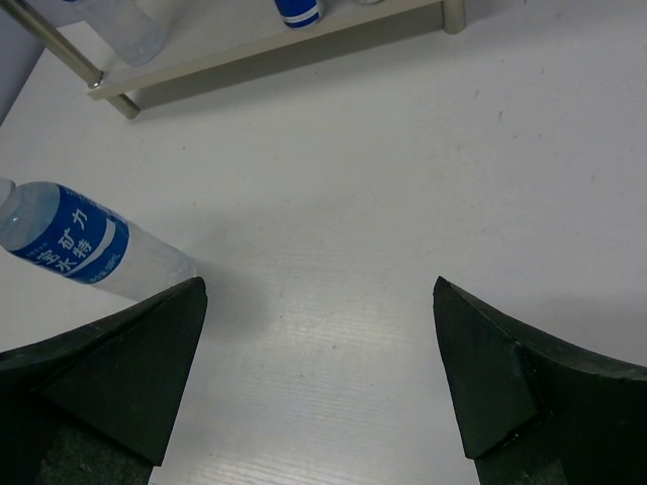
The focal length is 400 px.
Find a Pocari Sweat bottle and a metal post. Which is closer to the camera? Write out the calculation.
Pocari Sweat bottle: at (53, 226), depth ≈ 28.1 cm
Metal post: at (75, 58), depth ≈ 49.2 cm
Depths: 28.1 < 49.2
Answer: Pocari Sweat bottle
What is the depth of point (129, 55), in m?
0.49
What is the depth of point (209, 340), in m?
0.39
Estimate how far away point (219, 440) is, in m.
0.34
